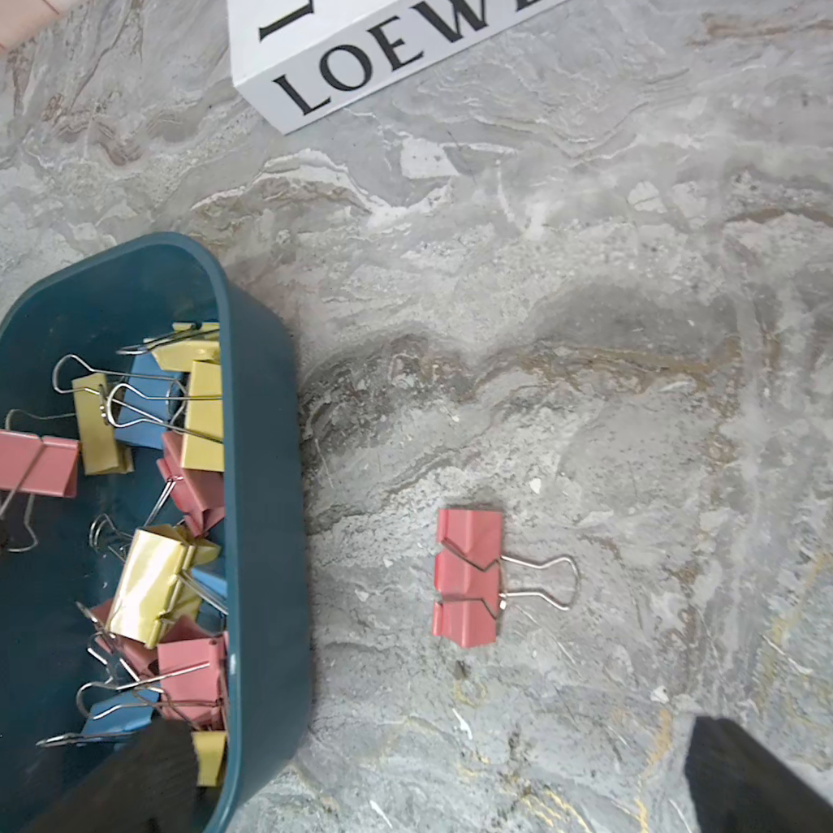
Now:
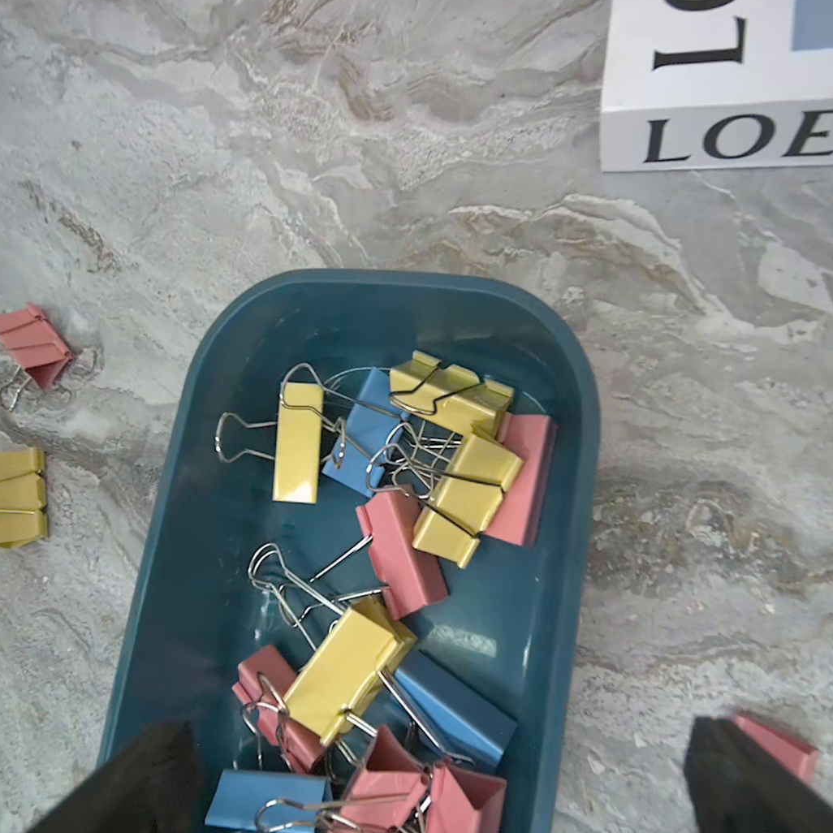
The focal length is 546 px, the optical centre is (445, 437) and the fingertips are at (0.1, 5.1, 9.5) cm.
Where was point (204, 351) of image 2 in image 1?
out of view
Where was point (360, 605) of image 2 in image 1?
[156, 529]
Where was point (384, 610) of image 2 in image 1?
[183, 530]
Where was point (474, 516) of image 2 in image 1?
[214, 426]
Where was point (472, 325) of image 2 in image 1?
[197, 285]
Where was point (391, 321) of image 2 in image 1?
[135, 303]
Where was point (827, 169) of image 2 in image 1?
[431, 68]
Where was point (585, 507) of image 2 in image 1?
[252, 381]
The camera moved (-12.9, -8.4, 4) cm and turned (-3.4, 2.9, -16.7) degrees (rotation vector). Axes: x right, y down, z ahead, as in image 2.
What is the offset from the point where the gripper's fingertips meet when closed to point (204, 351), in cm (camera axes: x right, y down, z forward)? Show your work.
Match in image 1: out of view, so can't triangulate
Depth ≈ 22.4 cm
Right of the camera ≈ -9.9 cm
Down from the camera ≈ -3.3 cm
From the fingertips = (right, down, depth) - fingertips = (-9.9, -3.3, 22.4) - (0.1, 5.1, 9.5) = (-10.0, -8.4, 12.9) cm
Between the fingers? no
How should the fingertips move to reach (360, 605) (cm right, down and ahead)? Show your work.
Match in image 1: (156, 529)
Lens distortion: small
With the camera's turn undone = (156, 529) rotated by (3.4, -2.9, 16.7) degrees = (111, 406)
Shift in x = 111 - 360 = -249 px
Pixels from centre = 111 - 445 = -334 px
Depth = (focal length × move right - pixels from centre × move ahead) / shift = (546 × (-12.9) - (-334) × 4) / (-249) = (-7043.4 - (-1336)) / (-249) = -5707.4 / (-249) = 22.9 cm
Right of the camera ≈ -3.6 cm
Down from the camera ≈ 6.6 cm
From the fingertips = (right, down, depth) - fingertips = (-3.6, 6.6, 22.9) - (0.1, 5.1, 9.5) = (-3.7, 1.5, 13.4) cm
Between the fingers? no
